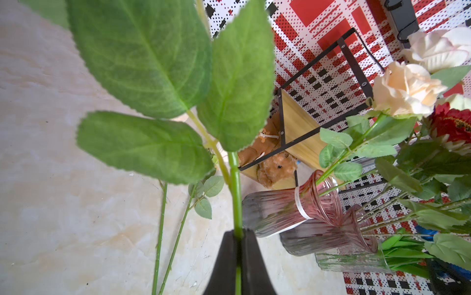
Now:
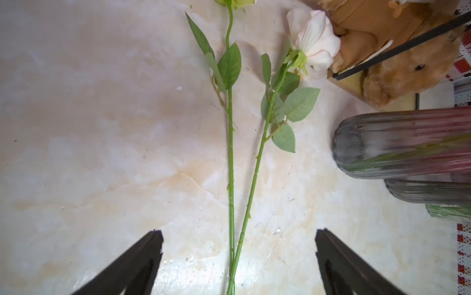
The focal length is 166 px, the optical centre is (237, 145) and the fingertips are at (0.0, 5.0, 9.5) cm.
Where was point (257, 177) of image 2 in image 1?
[180, 237]
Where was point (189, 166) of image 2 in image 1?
[128, 229]
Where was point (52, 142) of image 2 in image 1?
[24, 210]
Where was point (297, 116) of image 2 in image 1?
[212, 193]
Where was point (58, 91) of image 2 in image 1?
[42, 176]
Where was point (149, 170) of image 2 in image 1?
[95, 232]
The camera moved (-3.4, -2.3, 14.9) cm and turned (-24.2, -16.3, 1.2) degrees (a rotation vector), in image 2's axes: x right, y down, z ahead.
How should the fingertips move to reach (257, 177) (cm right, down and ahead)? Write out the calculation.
In image 1: (180, 237)
Lens distortion: small
Without the rotation = (180, 237) rotated by (24.2, 16.3, -1.2) degrees = (234, 157)
Parallax in x = 234 − 257 = -23 px
Pixels from centre = 234 − 237 = -3 px
Depth = (focal length × move right − pixels from centre × move ahead) ÷ parallax = (166 × (-3.4) − (-3) × 14.9) ÷ (-23) = (-564.4 − (-44.7)) ÷ (-23) = -519.7 ÷ (-23) = 22.6 cm
Right of the camera ≈ 2.6 cm
Down from the camera ≈ 4.0 cm
From the fingertips = (right, down, depth) − fingertips = (2.6, 4.0, 22.6) − (0.0, 5.0, 9.5) = (2.6, -1.0, 13.1) cm
Between the fingers? no
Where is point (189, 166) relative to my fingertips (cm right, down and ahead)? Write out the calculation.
In image 1: (128, 229)
Lens distortion: small, but non-square pixels can throw off triangulation
Depth by eye ≈ 19.8 cm
Right of the camera ≈ -5.8 cm
Down from the camera ≈ 2.3 cm
From the fingertips = (right, down, depth) − fingertips = (-5.8, 2.3, 19.8) − (0.0, 5.0, 9.5) = (-5.8, -2.7, 10.3) cm
Between the fingers? no
